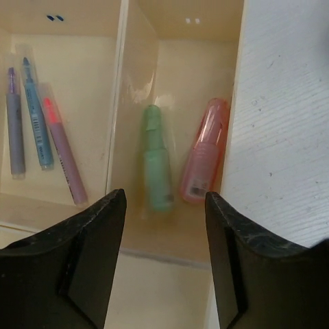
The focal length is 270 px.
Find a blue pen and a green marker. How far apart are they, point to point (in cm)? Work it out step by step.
Blue pen: at (37, 120), depth ~ 24.5 cm
Green marker: at (157, 164), depth ~ 22.2 cm
Offset in the image plane ~ 11.8 cm
Depth offset = 24.5 - 22.2 = 2.3 cm
Total distance = sqrt(offset in the image plane**2 + depth offset**2) = sqrt(11.8**2 + 2.3**2) = 12.0 cm
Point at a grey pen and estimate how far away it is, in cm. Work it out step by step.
Location: (15, 126)
Opposite edges: (11, 67), (18, 177)
Size in pixels = sqrt((18 - 11)**2 + (177 - 67)**2) = 110 px
Actual size ~ 10.4 cm
Distance = focal length * actual size / size in pixels = 270 * 10.4 / 110 = 25.5 cm
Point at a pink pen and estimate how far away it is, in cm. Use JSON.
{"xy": [63, 151], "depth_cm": 24.2}
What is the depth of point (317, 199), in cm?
21.4
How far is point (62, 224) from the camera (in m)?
0.09
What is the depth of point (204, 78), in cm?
22.4
